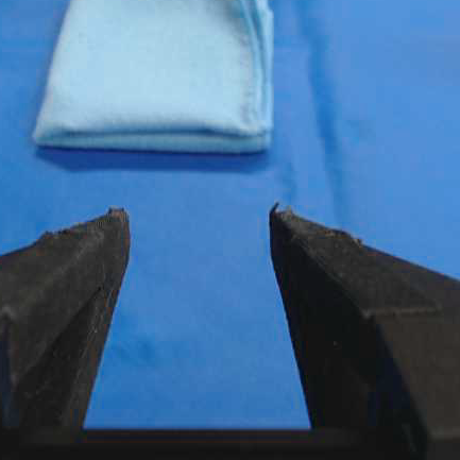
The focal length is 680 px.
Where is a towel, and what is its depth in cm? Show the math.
Pixel: (155, 71)
Endpoints: (52, 58), (271, 58)
Size in pixels = 271 - 52 = 219 px
Actual size ≈ 14.6 cm
Depth = focal length · actual size / size in pixels = 680 · 14.6 / 219 = 45.3 cm
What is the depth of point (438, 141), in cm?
41.4
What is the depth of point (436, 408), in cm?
8.6
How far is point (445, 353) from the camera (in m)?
0.088
